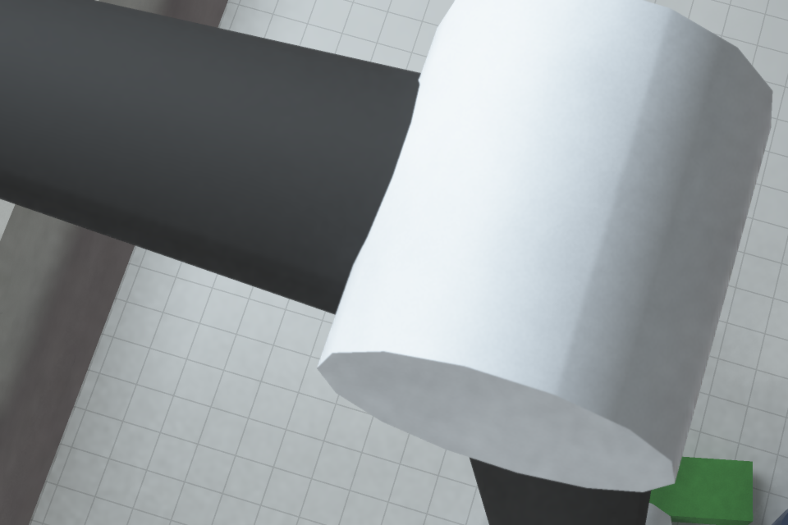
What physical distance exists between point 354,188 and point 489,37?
0.05 metres

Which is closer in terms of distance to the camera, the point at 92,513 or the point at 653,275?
the point at 653,275

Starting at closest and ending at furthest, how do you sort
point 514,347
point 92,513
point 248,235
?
point 514,347 < point 248,235 < point 92,513

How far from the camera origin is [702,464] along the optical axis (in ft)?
3.40

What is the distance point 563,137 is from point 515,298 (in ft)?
0.14

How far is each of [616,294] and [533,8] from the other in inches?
3.00

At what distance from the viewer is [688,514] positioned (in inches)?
40.34

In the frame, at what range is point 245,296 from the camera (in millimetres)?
1095

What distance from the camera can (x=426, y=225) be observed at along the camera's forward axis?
1.205 feet

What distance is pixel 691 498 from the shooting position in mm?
1028

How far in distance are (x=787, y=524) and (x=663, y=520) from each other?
156 mm

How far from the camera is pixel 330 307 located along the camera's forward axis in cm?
42.4

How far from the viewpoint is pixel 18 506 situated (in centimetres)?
117.0

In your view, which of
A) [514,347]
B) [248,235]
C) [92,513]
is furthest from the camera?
[92,513]

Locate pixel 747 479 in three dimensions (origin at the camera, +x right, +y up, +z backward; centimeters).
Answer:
(23.5, -14.4, -103.2)

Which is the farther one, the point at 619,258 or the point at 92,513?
the point at 92,513

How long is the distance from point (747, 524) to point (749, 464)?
40 millimetres

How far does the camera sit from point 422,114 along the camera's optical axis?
39.2 cm

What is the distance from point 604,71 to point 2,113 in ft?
0.66

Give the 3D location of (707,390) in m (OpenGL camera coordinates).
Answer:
(0.217, -0.088, -1.075)

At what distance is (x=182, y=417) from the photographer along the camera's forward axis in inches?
42.01

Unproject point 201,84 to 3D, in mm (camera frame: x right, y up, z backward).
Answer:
(-54, 50, -437)

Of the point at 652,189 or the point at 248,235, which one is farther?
the point at 248,235
